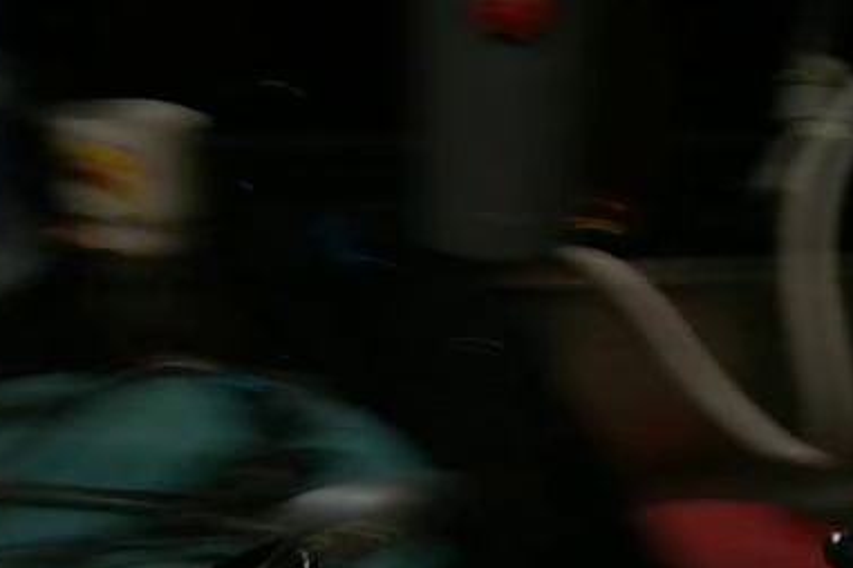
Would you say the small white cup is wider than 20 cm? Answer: no
